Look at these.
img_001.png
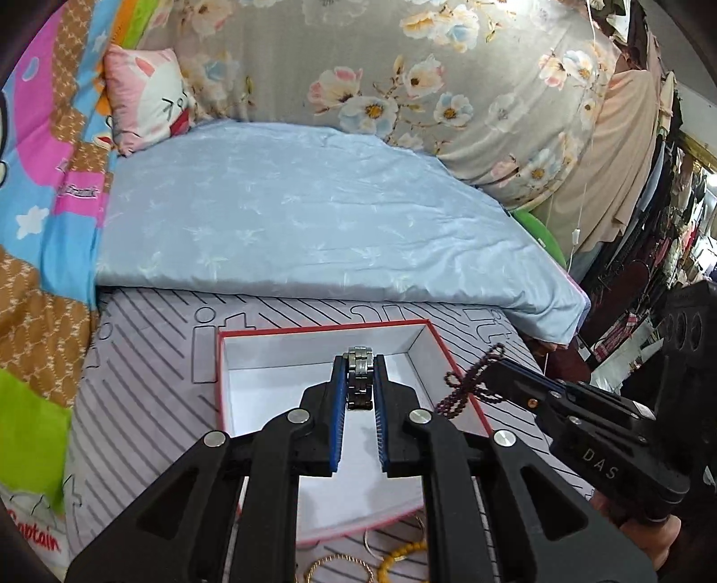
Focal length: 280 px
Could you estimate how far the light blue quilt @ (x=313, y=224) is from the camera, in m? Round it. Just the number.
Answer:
0.45
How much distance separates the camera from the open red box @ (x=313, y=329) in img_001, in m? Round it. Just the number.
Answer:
0.26
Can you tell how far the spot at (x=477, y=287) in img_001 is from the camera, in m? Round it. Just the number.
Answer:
0.48
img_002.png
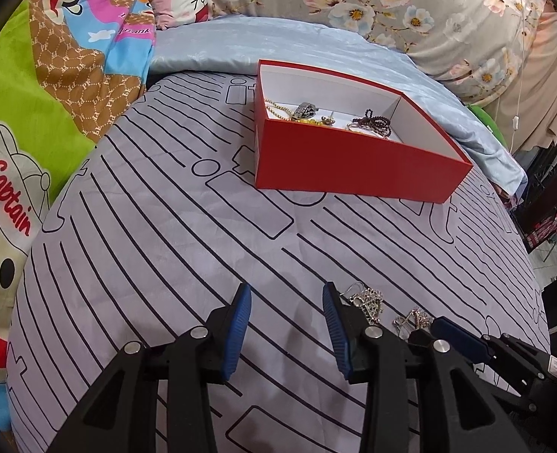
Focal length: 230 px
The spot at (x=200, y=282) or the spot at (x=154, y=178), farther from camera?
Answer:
spot at (x=154, y=178)
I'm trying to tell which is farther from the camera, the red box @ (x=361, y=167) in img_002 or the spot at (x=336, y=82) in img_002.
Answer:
spot at (x=336, y=82) in img_002
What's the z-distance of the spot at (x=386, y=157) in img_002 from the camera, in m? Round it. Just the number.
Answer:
0.17
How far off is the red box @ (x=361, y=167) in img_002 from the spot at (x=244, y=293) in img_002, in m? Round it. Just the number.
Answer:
0.14
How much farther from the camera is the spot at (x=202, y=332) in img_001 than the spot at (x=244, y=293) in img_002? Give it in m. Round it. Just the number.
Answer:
0.17
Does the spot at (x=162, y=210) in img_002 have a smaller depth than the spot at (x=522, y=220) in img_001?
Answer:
Yes.
